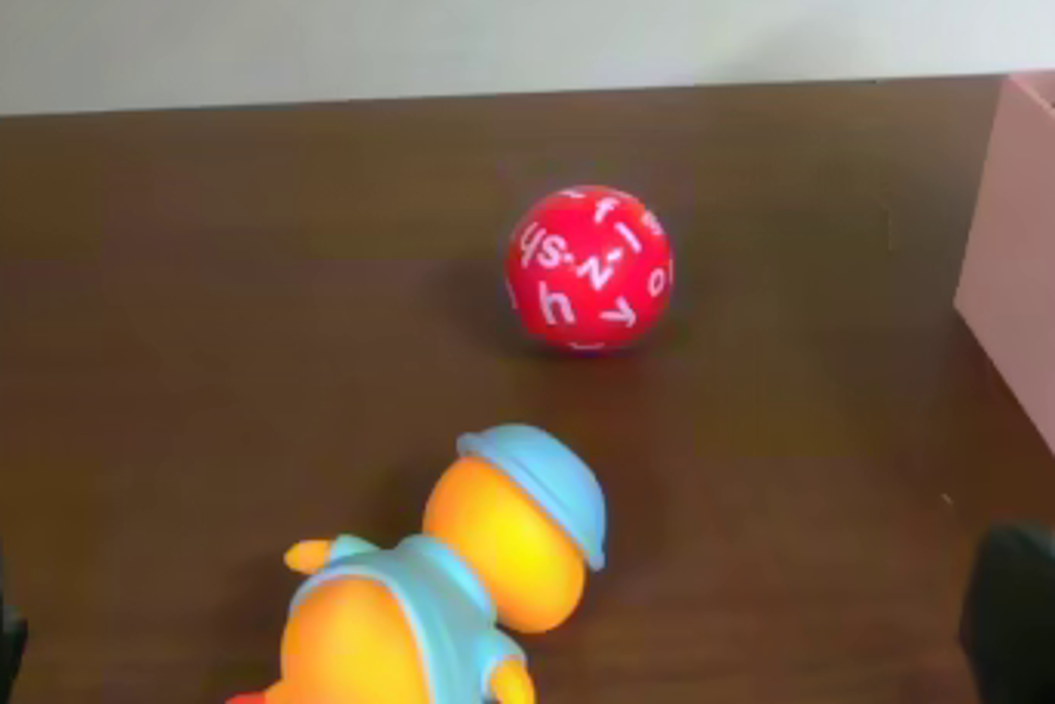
Which of the ball or the duck would a ball rolled straight from the camera at constant speed take longer to hit, if aimed at each in turn?
Answer:
the ball
With view-space z negative in front of the camera, would the duck or the ball have a z of greater magnitude? Answer the ball or the duck.
Answer:
the ball
